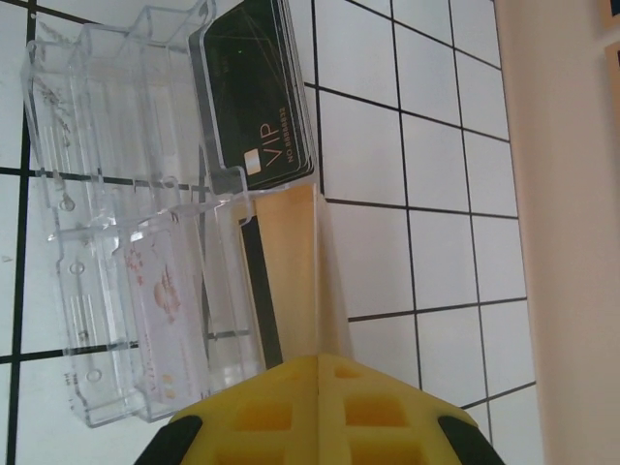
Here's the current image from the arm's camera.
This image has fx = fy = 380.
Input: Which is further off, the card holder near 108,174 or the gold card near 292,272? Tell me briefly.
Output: Looks like the card holder.
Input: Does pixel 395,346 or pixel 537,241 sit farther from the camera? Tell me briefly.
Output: That's pixel 537,241.
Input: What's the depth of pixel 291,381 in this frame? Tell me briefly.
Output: Its depth is about 77 millimetres.
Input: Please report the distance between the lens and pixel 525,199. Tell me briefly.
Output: Estimated at 484 millimetres.
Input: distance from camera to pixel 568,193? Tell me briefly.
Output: Pixel 568,193 sits about 454 millimetres away.
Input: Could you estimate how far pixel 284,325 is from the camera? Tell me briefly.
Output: 179 millimetres, roughly.
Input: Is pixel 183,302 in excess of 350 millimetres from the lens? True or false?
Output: false
